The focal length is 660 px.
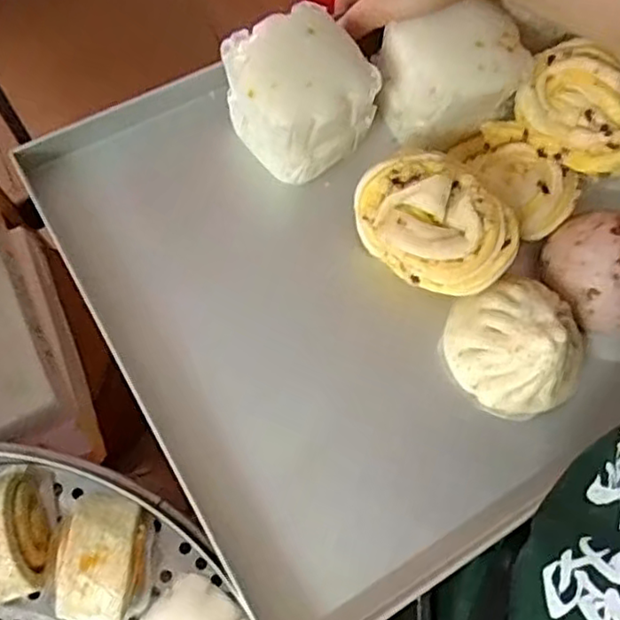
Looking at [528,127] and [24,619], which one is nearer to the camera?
[528,127]

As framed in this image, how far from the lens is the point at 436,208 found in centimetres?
40.1

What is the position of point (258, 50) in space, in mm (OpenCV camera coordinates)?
(-32, -162, 407)

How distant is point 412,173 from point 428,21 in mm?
110

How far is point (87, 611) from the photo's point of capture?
1.599 feet

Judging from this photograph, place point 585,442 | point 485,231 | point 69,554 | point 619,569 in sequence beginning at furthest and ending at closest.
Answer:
point 69,554 → point 585,442 → point 485,231 → point 619,569

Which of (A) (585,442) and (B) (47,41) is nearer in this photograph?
(A) (585,442)

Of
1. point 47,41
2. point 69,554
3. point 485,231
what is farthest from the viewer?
point 47,41

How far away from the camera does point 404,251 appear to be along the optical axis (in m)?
0.40

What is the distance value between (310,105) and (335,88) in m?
0.02

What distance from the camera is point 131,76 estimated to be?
1.81 meters

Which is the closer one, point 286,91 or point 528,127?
point 286,91

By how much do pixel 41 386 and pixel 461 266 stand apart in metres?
0.61

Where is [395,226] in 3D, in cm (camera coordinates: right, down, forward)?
(5.3, -5.2, 40.5)

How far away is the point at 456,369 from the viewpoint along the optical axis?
420 millimetres

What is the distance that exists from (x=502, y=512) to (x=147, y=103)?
35.6cm

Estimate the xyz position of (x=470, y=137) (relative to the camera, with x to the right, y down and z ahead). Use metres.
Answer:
(0.116, -0.124, 0.469)

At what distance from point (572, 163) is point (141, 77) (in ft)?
5.28

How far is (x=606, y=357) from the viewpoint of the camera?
440mm

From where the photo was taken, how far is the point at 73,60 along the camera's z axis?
70.89 inches

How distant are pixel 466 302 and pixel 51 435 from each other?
24.81 inches

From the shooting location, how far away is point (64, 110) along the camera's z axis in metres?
1.90

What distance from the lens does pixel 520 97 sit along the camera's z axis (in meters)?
0.44
